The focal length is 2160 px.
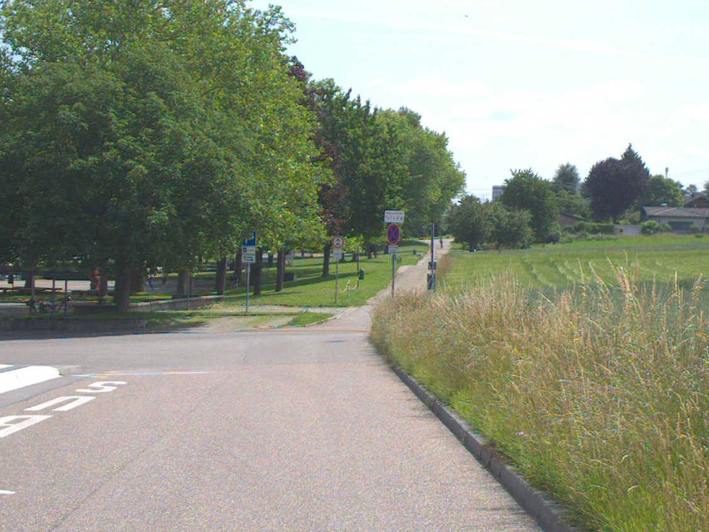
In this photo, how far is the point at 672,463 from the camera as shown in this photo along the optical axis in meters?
10.3

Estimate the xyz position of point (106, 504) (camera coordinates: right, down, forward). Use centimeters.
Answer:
(-168, 160, 1463)

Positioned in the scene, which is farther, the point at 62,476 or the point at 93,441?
the point at 93,441

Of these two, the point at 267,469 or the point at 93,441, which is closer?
the point at 267,469

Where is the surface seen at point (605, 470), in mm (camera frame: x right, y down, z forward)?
(1351, 1096, 11632)

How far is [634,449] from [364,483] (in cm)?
539

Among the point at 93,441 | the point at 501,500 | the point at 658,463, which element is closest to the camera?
the point at 658,463

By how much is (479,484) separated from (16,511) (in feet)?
12.2

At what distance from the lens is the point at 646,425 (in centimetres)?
1056

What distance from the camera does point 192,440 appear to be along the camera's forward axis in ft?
69.1

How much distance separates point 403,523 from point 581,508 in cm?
127

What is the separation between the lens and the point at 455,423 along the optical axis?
2399cm

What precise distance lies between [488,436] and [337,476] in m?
3.43

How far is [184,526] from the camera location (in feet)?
43.6

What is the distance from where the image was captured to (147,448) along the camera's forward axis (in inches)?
787

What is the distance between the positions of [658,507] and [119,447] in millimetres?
10597

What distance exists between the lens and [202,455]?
62.9 ft

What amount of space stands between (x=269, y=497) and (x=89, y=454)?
423cm

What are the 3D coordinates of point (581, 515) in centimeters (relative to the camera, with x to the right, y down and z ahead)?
(131, 143, 1245)

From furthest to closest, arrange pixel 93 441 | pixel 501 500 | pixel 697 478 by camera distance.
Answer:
pixel 93 441 → pixel 501 500 → pixel 697 478

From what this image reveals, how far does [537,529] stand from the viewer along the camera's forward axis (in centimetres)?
1316

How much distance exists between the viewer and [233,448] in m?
20.1

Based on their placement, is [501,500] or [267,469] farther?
[267,469]
